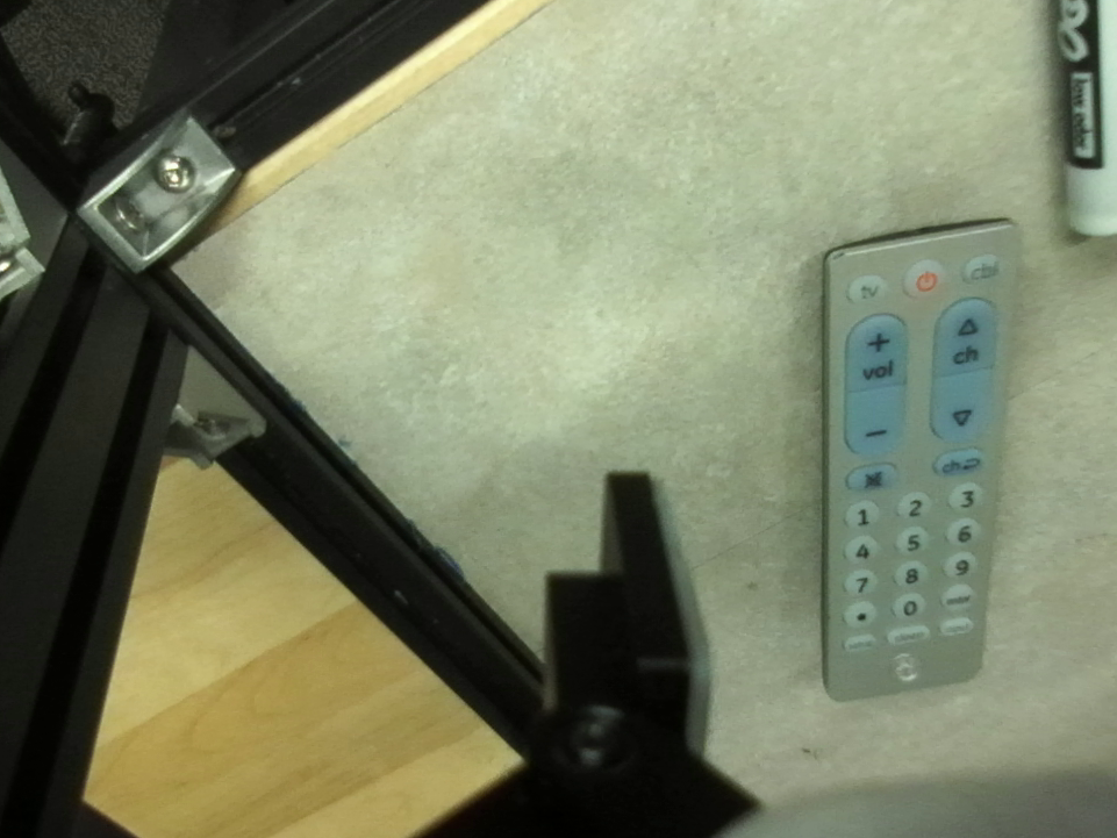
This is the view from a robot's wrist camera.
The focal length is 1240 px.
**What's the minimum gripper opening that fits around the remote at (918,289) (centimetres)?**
4.8 cm

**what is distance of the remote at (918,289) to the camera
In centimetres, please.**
30.8 cm

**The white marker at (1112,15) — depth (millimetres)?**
273 mm

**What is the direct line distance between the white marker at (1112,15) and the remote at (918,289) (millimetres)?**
72 mm

